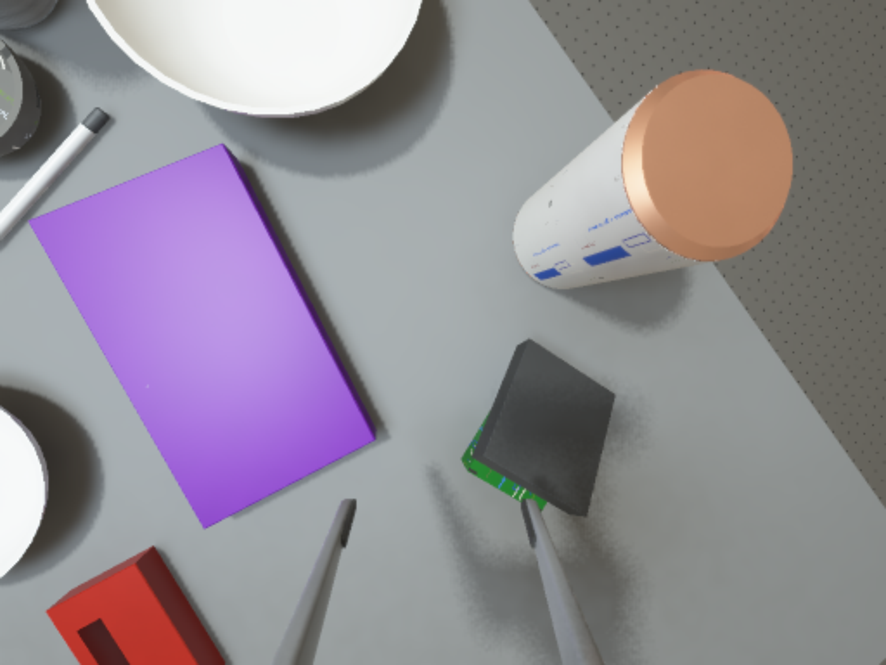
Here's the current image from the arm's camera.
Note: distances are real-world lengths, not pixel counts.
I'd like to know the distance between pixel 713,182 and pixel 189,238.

23cm

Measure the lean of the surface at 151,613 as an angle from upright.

89°

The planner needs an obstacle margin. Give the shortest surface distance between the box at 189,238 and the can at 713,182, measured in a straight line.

13cm

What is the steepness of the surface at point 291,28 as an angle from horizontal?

0°

